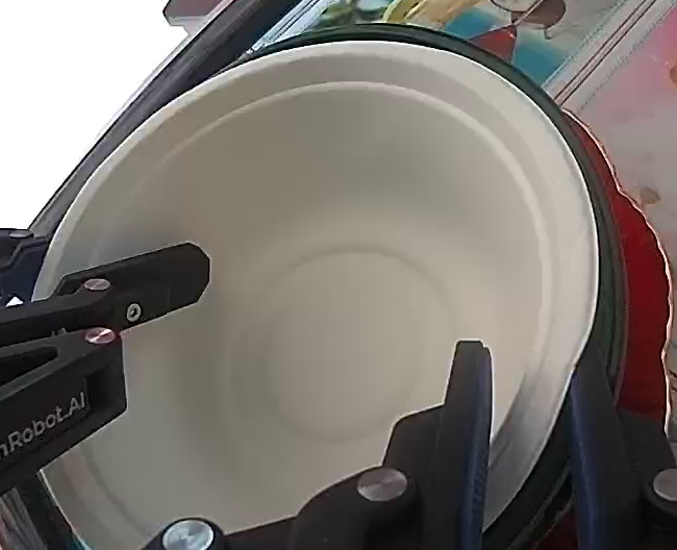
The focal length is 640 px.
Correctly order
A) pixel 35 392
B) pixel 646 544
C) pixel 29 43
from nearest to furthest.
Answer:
pixel 646 544
pixel 35 392
pixel 29 43

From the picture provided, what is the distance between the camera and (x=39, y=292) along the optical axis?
0.173 m

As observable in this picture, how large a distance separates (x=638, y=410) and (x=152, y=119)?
0.523 feet

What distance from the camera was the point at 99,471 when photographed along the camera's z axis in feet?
0.524

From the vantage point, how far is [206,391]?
0.625ft

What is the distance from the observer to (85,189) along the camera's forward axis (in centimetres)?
18.3

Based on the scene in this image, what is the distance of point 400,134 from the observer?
0.168 metres

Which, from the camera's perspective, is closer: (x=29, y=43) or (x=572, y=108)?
(x=572, y=108)

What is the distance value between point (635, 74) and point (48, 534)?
0.327 metres

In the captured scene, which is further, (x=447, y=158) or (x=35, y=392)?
(x=447, y=158)

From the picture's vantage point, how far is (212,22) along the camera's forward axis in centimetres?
32.8

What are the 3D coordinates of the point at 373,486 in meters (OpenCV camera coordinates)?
(0.003, 0.028, 0.082)

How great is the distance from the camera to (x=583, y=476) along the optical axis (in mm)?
80

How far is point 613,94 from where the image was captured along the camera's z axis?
229 millimetres

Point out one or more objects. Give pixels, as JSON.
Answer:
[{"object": "red scalloped plate", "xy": [640, 303]}]

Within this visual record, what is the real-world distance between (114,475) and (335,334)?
76mm

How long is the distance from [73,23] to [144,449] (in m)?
1.971

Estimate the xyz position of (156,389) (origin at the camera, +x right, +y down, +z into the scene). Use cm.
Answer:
(-5.5, 3.4, 18.5)
